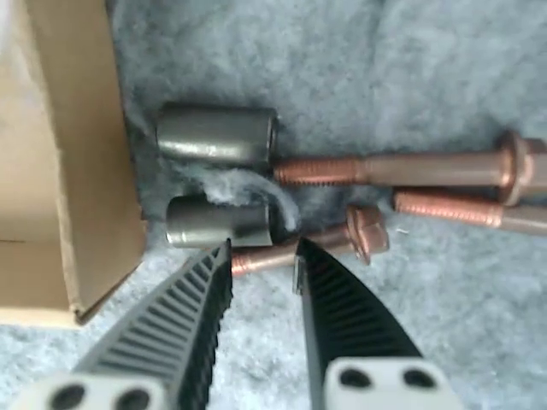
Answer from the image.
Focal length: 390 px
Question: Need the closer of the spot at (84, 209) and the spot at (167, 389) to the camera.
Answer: the spot at (167, 389)

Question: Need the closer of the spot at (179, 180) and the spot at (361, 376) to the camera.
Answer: the spot at (361, 376)

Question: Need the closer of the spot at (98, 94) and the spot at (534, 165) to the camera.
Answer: the spot at (534, 165)

